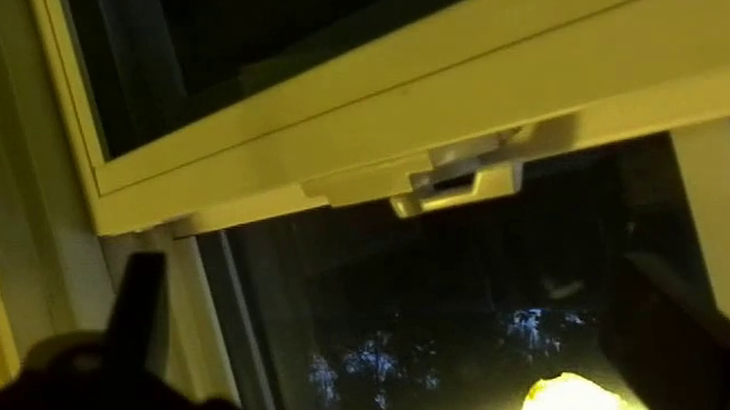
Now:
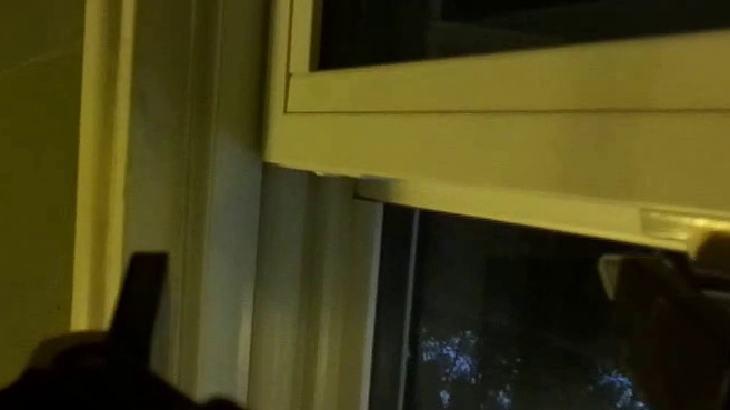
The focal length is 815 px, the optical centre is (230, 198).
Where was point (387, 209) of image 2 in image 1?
[199, 240]
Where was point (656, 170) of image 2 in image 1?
[302, 157]
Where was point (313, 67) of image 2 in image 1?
[107, 157]
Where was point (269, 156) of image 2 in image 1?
[99, 232]
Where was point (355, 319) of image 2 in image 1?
[209, 330]
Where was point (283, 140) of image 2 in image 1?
[104, 216]
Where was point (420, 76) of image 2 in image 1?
[172, 142]
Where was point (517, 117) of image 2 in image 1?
[230, 150]
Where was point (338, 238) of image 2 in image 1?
[175, 274]
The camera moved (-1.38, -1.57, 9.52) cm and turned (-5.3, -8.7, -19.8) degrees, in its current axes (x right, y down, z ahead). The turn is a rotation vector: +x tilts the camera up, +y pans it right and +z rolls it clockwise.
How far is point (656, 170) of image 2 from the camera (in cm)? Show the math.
Match in image 1: (302, 157)
Lens distortion: small
With the camera's turn undone = (302, 157) rotated by (5.3, 8.7, 19.8) degrees = (451, 130)
Parallax in x = 451 - 656 = -205 px
Pixels from centre = 451 - 230 = 221 px
Depth = (focal length * move right - pixels from centre * move ahead) / parallax = (815 * (-1.38) - 221 * 9.52) / (-205) = (-1124.7 - 2103.92) / (-205) = -3228.62 / (-205) = 15.7 cm
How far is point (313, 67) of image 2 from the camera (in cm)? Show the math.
Match in image 1: (107, 157)
Lens distortion: small
With the camera's turn undone = (107, 157) rotated by (5.3, 8.7, 19.8) degrees = (263, 65)
Parallax in x = 263 - 313 = -50 px
Pixels from centre = 263 - 230 = 33 px
Depth = (focal length * move right - pixels from centre * move ahead) / parallax = (815 * (-1.38) - 33 * 9.52) / (-50) = (-1124.7 - 314.16) / (-50) = -1438.86 / (-50) = 28.8 cm
